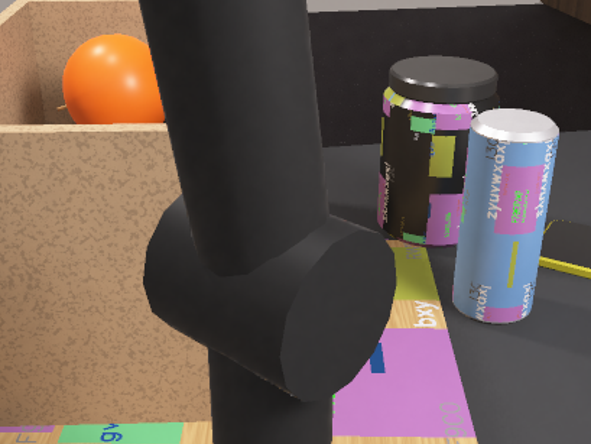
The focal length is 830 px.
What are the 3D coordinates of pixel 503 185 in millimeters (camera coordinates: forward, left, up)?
(503, -125, 22)

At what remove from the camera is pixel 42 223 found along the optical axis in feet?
1.321

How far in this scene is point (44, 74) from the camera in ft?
2.181

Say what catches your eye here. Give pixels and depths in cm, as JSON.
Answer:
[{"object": "can", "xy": [503, 214], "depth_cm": 51.1}, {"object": "jar", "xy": [429, 145], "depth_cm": 60.3}]

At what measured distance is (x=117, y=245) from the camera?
1.343 feet

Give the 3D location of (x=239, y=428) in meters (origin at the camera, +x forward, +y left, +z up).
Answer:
(0.289, 0.020, -0.072)

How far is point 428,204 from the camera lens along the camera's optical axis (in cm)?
62.3

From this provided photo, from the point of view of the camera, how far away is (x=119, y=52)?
55.5 centimetres

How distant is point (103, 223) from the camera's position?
40.4 centimetres

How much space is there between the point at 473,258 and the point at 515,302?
0.135 feet

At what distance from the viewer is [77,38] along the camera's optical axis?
653 millimetres

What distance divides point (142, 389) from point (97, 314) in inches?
2.04

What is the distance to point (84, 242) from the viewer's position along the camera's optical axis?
40.8 cm
